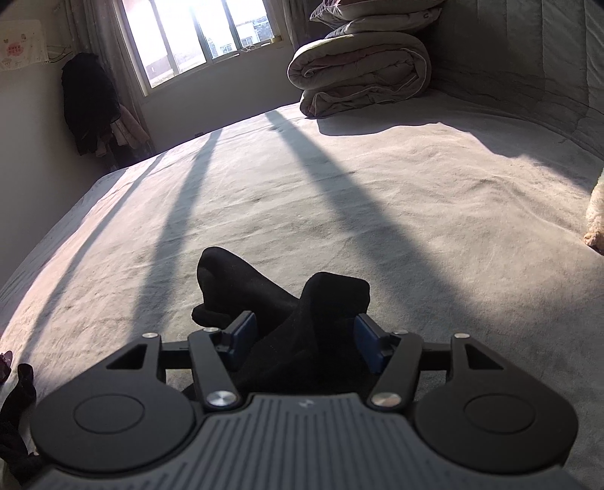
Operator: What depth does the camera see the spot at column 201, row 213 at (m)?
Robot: 0.52 metres from the camera.
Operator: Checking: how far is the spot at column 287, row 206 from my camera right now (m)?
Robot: The spot at column 287, row 206 sits about 0.43 metres away.
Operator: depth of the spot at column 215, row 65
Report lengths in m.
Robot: Estimated at 2.03 metres.
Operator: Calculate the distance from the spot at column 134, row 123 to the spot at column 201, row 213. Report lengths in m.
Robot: My estimate is 2.35 metres.
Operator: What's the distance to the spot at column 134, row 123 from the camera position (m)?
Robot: About 2.07 metres from the camera.
